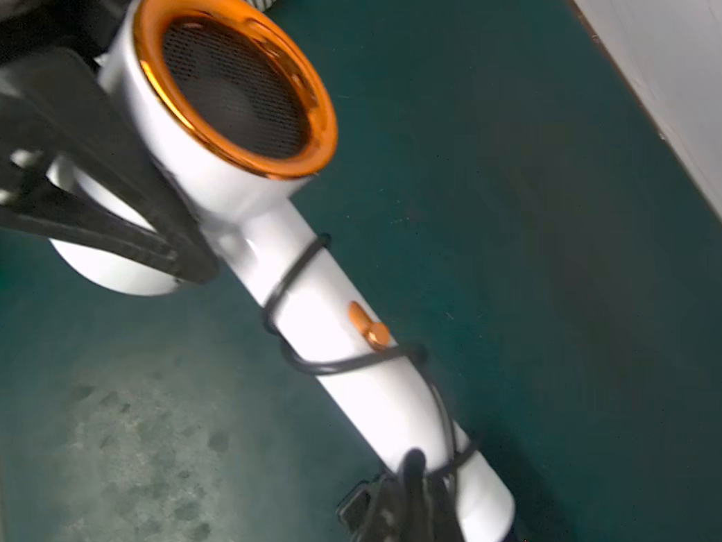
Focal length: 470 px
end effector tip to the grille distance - 131 mm
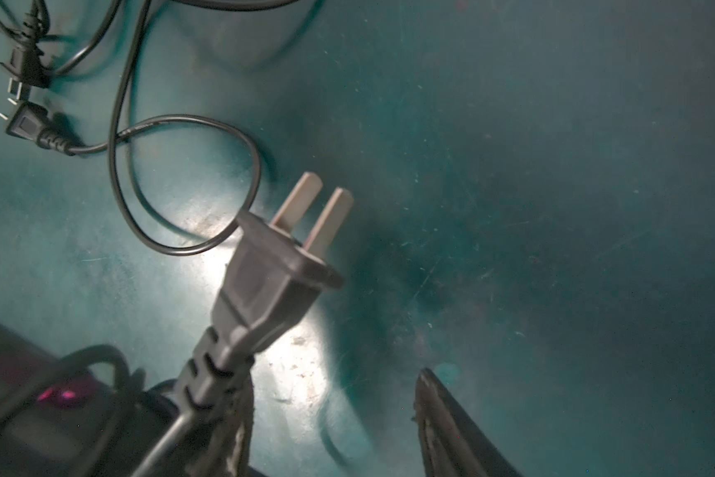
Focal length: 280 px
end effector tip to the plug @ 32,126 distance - 288 mm
